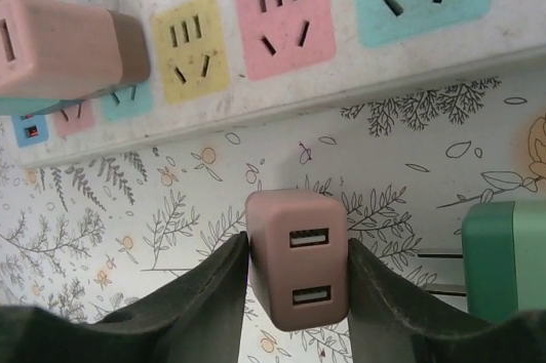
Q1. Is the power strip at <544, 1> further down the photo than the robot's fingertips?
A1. No.

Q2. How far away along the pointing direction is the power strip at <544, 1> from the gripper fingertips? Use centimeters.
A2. 1.1 cm.

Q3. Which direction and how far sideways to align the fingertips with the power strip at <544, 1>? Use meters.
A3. 0.057 m to the right.

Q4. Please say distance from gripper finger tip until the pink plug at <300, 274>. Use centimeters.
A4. 2.7 cm.

